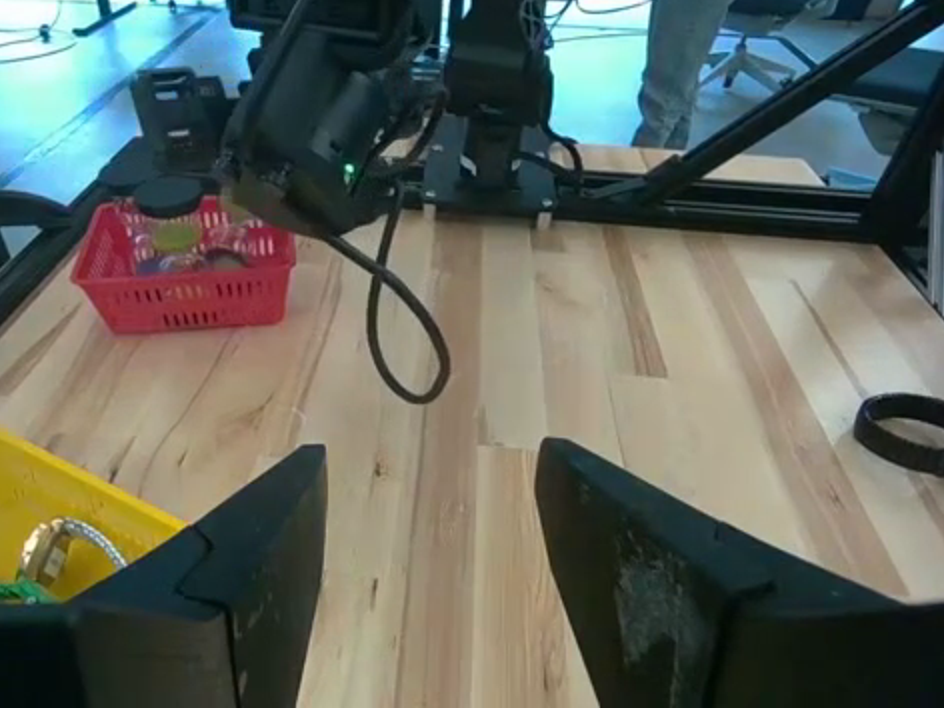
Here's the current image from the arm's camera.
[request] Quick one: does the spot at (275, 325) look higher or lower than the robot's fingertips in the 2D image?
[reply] The spot at (275, 325) is higher in the 2D image.
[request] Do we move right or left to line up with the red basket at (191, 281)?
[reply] Left, as far as I can tell.
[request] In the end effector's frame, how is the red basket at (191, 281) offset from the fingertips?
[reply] Move 14.2 cm to the left, 4.9 cm down and 33.9 cm forward.
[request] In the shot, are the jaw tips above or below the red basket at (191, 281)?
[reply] In the shot, the jaw tips are below the red basket at (191, 281).
